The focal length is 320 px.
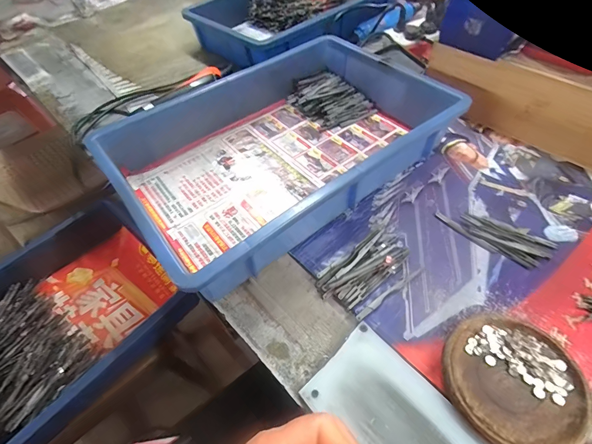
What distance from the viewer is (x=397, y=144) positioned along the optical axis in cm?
38.1

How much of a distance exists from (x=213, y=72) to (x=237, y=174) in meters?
0.24

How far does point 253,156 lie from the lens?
0.49 metres

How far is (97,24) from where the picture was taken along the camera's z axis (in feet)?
2.86

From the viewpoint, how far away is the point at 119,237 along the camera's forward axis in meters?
0.62

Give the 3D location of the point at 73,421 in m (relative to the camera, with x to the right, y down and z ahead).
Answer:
(-0.313, 0.281, 0.452)

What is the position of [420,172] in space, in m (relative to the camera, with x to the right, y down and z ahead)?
(0.177, -0.071, 0.458)

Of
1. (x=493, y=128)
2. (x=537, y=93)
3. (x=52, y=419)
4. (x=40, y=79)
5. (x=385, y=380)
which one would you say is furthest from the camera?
(x=40, y=79)

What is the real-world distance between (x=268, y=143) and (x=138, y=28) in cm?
63.1

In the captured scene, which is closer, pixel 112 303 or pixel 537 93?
pixel 537 93

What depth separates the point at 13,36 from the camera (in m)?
0.87

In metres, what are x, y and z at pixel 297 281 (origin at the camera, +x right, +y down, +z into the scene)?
(0.002, 0.068, 0.362)

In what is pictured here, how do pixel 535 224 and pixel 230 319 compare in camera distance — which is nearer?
pixel 230 319

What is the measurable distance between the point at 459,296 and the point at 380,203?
148mm

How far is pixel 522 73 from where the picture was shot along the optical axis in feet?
1.41

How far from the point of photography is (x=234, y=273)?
305mm

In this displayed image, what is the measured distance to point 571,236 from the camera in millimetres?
380

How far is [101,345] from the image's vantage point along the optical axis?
501 mm

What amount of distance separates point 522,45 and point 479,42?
0.07 metres

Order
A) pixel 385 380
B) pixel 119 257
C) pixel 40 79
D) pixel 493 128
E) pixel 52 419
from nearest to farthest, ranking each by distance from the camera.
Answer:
pixel 385 380 < pixel 52 419 < pixel 493 128 < pixel 119 257 < pixel 40 79

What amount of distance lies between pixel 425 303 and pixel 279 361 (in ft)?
0.53

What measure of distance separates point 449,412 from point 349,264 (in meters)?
0.16
